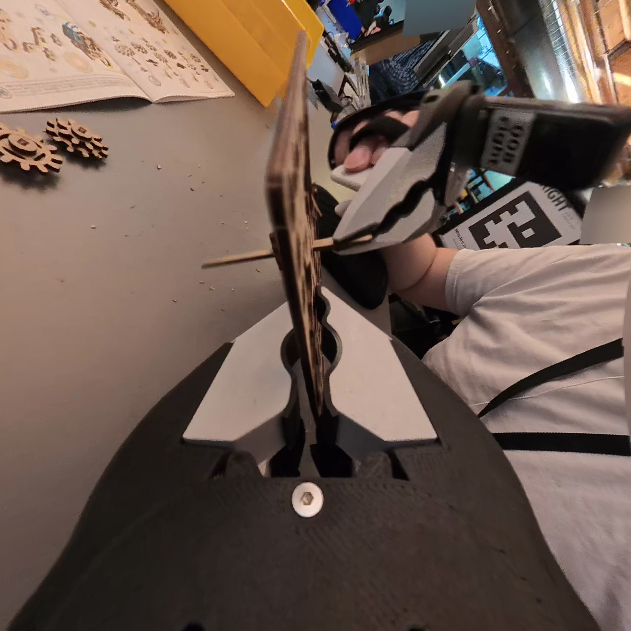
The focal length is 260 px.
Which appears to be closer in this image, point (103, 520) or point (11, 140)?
point (103, 520)

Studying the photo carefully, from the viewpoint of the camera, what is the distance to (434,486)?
56 millimetres

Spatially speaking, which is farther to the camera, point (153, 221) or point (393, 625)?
point (153, 221)

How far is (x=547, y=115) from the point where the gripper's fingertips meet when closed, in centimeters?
18.4

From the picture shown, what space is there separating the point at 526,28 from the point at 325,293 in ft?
23.704

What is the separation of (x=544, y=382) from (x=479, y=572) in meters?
0.303

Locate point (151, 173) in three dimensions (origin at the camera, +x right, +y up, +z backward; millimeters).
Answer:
(-124, 107, -199)

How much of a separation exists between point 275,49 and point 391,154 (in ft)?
1.064

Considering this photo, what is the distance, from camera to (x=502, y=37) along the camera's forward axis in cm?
451.8

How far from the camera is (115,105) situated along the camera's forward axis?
0.668ft

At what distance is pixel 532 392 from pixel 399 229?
229mm

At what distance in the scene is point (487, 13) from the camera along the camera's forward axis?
436.8cm

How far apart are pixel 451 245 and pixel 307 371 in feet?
2.752

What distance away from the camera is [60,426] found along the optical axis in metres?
0.111

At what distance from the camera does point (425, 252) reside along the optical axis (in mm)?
427

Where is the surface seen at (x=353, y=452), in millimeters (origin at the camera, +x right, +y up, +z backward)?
(10, -37, -72)

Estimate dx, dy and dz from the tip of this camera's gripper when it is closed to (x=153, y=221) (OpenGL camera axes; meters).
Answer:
(-0.111, 0.051, -0.030)

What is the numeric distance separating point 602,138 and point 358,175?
0.138 m

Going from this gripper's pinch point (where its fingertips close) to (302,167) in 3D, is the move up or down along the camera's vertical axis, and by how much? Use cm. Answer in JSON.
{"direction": "up", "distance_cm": 2.8}

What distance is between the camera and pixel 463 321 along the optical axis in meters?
0.401

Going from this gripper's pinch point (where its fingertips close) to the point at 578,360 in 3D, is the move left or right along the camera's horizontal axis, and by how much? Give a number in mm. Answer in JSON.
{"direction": "right", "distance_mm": 253}

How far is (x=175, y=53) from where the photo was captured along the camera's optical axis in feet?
0.949

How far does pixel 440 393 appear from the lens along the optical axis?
0.076 m

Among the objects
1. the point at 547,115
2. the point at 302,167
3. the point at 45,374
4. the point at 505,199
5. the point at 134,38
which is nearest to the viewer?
the point at 302,167

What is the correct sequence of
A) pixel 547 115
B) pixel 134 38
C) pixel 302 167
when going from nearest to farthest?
pixel 302 167
pixel 547 115
pixel 134 38

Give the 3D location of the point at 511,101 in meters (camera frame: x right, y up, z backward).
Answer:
(0.140, 0.152, -0.189)
